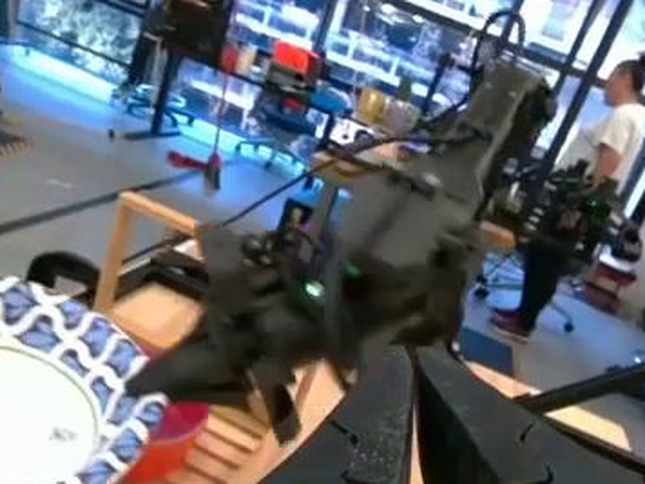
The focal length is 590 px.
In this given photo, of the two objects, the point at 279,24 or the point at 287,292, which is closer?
the point at 287,292

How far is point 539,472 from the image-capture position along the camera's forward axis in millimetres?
59

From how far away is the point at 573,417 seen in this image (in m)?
0.88

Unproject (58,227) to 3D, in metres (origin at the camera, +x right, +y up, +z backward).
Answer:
(-1.270, 0.066, -2.919)

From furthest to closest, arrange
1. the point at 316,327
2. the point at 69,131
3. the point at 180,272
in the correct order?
the point at 69,131, the point at 180,272, the point at 316,327

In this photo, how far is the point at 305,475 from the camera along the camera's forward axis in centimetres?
6.0

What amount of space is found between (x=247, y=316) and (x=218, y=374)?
0.04 m

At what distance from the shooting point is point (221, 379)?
386mm

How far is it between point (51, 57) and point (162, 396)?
569.8cm

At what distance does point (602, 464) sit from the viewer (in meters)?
0.06

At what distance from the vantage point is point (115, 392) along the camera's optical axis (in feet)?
1.36

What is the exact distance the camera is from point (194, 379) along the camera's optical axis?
0.39m

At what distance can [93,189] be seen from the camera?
3.54m

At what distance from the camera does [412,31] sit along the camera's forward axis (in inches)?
190.12

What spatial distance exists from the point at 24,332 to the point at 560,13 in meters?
5.06

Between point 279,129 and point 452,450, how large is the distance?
5.05 m

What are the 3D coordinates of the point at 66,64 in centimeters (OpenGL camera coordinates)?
(-223.3, 154.6, -534.3)

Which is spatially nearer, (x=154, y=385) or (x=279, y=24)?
(x=154, y=385)

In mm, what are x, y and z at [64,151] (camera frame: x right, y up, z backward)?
(-1705, 595, -4026)

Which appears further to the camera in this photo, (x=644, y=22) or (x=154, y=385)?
(x=644, y=22)

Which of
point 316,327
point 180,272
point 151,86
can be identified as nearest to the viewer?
point 316,327

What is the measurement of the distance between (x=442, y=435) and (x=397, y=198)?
302 millimetres

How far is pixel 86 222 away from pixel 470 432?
10.719ft
